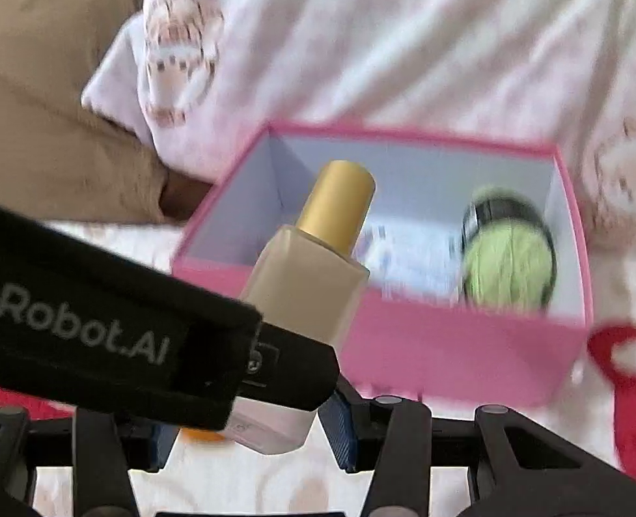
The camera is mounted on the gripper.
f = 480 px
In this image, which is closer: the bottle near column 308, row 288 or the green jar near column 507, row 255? the bottle
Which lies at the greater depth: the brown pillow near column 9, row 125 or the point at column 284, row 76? the brown pillow near column 9, row 125
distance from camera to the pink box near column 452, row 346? ~30.0 cm
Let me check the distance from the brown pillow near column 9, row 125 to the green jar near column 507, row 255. ~59.8 cm
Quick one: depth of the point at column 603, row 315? ~38.0 cm
